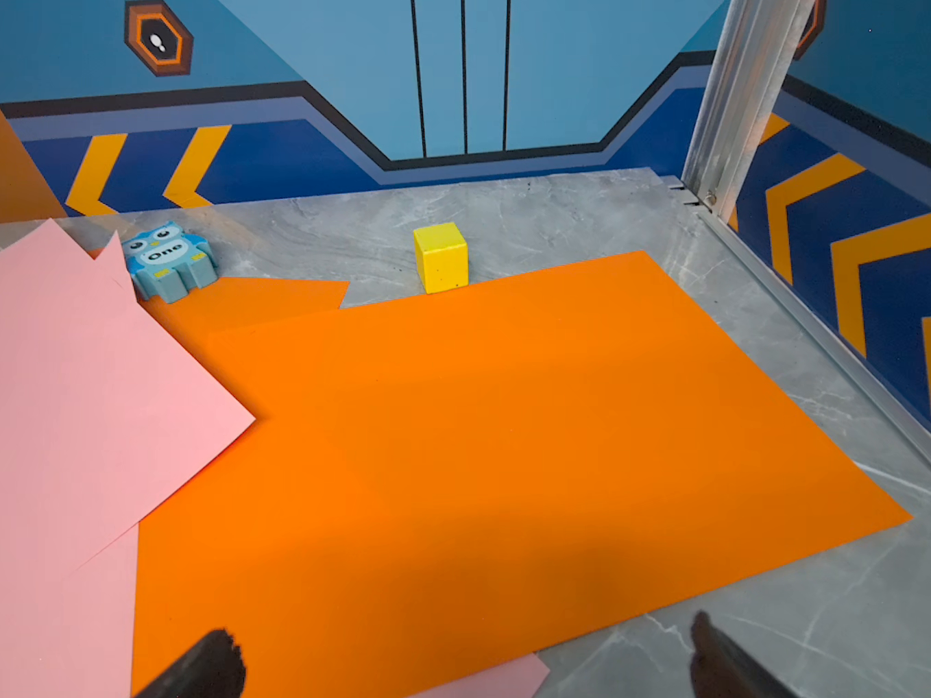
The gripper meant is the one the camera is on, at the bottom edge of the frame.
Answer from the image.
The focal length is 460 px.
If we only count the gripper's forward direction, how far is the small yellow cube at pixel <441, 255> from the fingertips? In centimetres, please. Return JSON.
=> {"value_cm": 23.8}
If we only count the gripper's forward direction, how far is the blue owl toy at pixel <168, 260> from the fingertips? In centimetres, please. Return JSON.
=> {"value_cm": 25.4}
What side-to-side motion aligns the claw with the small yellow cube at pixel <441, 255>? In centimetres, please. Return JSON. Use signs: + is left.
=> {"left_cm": 1.7}
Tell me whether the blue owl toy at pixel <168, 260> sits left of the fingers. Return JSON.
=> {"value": true}
